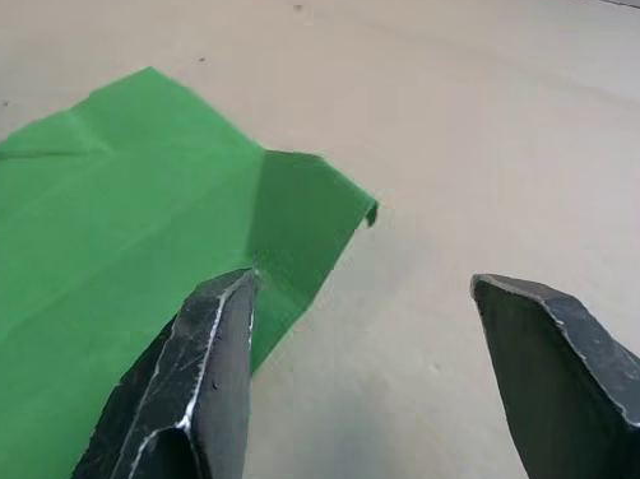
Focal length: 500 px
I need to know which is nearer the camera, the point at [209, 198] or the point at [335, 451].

The point at [335, 451].

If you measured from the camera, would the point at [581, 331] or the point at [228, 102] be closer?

The point at [581, 331].

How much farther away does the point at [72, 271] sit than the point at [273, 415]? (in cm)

Roughly 2.8cm.

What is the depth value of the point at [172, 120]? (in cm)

Roughly 18.1cm.

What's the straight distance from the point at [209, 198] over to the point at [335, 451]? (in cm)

Roughly 8.5cm.

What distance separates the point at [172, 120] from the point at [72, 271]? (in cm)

Roughly 6.5cm.

